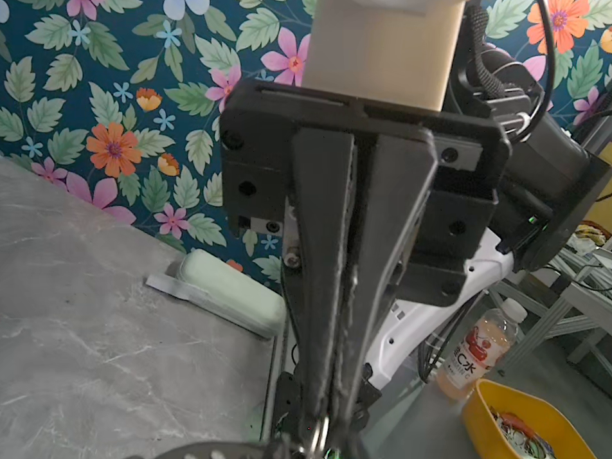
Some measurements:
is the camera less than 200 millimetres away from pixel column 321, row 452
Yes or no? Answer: yes
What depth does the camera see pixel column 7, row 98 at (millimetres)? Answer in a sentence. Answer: Seen from the camera, pixel column 7, row 98 lies at a depth of 690 millimetres.
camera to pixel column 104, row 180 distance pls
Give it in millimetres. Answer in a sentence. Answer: The depth of pixel column 104, row 180 is 740 millimetres.
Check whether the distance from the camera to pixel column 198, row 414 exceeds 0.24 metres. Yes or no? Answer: yes
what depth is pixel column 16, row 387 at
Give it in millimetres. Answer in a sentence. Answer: The distance from the camera to pixel column 16, row 387 is 418 millimetres.
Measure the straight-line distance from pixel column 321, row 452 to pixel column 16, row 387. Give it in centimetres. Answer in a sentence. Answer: A string stretched from pixel column 321, row 452 to pixel column 16, row 387 would measure 43.6 centimetres.
